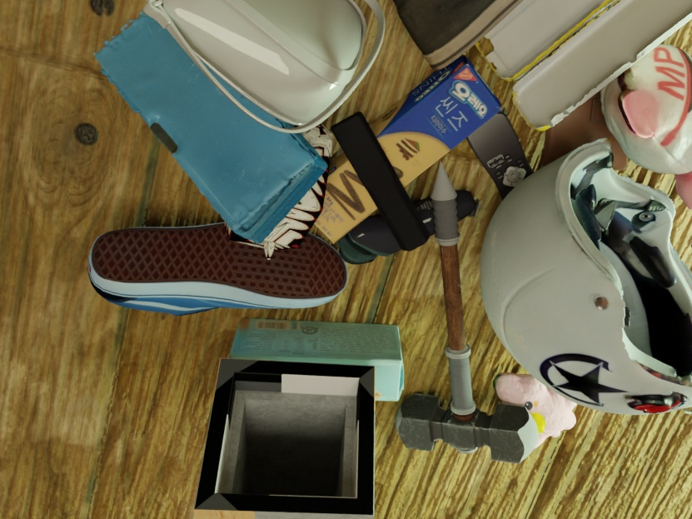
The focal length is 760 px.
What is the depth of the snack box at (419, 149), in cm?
71.7
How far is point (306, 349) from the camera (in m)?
0.756
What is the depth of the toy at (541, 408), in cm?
83.8
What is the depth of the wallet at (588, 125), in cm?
73.9
